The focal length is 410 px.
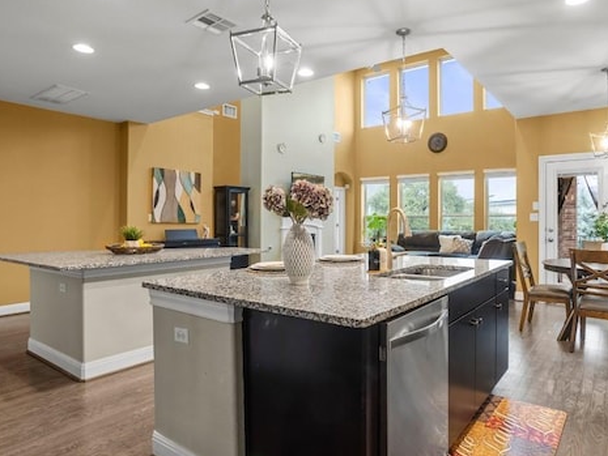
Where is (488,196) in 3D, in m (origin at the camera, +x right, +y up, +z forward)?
(4.00, 0.68, 8.61)

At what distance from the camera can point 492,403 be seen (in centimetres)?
257

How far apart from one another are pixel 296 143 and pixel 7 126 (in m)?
4.60

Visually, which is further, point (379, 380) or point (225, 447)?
point (225, 447)

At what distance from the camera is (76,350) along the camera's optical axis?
131 inches

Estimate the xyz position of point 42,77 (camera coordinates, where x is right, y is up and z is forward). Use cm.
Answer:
(-263, 153, 445)

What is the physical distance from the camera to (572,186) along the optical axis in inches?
210

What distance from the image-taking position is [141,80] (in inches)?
175

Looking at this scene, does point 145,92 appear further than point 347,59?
Yes

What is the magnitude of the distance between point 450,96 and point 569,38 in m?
6.33

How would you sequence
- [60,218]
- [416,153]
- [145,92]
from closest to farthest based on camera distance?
[145,92]
[60,218]
[416,153]

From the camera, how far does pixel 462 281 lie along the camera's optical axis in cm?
199

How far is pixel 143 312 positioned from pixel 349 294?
8.11ft

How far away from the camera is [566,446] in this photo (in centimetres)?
205

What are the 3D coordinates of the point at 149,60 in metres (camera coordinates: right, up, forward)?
(-1.38, 1.52, 3.90)

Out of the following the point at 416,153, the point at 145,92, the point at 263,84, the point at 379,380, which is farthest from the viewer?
the point at 416,153

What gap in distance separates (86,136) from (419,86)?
23.6 feet

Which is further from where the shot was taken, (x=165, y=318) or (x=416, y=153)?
(x=416, y=153)

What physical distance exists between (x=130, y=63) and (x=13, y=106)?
8.20 ft

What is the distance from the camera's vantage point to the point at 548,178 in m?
5.46

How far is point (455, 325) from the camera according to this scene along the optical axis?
196 centimetres

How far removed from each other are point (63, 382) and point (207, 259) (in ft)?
4.58

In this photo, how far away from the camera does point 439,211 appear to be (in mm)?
9253
